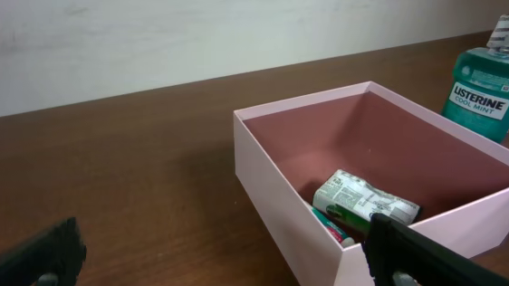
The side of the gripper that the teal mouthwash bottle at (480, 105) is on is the right.
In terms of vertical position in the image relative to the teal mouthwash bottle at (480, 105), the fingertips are further down.
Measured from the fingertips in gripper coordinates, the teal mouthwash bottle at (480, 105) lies 0.291 m right, 0.052 m down and 0.241 m forward.
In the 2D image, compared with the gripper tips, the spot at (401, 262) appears lower.
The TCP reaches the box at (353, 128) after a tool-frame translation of 0.175 m right, 0.106 m down and 0.292 m forward.
